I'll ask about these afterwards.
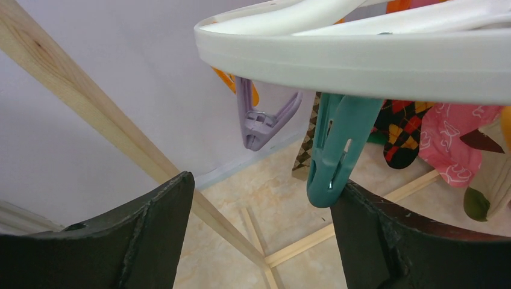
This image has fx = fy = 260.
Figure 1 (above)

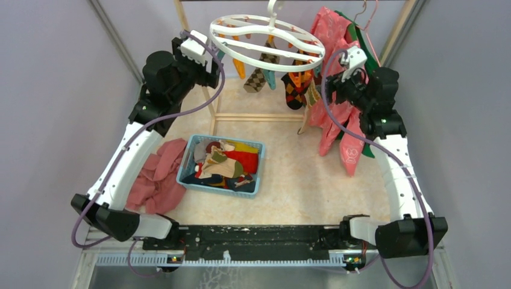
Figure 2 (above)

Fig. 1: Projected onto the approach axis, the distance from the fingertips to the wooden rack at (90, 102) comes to 3.2 cm.
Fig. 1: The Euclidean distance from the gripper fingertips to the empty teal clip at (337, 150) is 5.9 cm.
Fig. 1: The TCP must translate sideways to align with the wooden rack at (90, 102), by 9.7 cm to the left.
